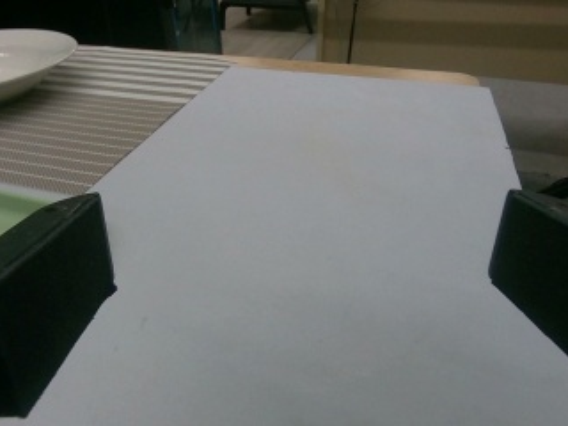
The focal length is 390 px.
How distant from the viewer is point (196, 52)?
1912mm

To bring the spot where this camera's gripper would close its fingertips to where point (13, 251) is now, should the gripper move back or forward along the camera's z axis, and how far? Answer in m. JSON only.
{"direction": "back", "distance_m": 0.048}

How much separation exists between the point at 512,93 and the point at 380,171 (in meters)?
2.368

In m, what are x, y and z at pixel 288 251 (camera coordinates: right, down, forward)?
(0.002, 0.021, 0.209)

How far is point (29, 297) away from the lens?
0.064 meters

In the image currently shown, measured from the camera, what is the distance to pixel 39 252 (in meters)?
0.066

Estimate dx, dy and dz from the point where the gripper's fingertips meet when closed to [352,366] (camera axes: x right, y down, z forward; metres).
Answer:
(0.022, 0.055, 0.043)

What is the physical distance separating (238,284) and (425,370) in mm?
90

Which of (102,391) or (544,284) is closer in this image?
(544,284)

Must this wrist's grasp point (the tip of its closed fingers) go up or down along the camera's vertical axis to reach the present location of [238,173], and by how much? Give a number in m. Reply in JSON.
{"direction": "up", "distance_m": 0.034}

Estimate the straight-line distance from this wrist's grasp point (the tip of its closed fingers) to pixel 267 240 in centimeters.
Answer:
10.4

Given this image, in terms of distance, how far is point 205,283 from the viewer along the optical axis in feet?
0.628

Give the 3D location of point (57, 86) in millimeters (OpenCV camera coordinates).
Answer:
(-241, -135, 400)

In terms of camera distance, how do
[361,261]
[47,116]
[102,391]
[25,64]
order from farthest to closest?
[25,64] > [47,116] > [361,261] > [102,391]

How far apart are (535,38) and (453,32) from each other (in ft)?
0.853

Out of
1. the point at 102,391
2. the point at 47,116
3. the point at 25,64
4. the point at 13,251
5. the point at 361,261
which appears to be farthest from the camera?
the point at 25,64

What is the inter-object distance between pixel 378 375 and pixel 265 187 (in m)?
0.140

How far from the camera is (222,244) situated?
21.3 cm

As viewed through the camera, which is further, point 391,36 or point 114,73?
point 391,36

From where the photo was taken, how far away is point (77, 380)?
0.152m

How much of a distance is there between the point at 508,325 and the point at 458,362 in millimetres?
33

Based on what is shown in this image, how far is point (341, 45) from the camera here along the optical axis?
4.674 feet

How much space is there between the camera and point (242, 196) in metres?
0.248

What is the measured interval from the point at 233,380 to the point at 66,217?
0.104m

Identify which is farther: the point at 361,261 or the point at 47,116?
the point at 47,116

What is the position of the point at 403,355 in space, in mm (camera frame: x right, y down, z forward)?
(49, 59, 159)

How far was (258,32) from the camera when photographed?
3.095 metres
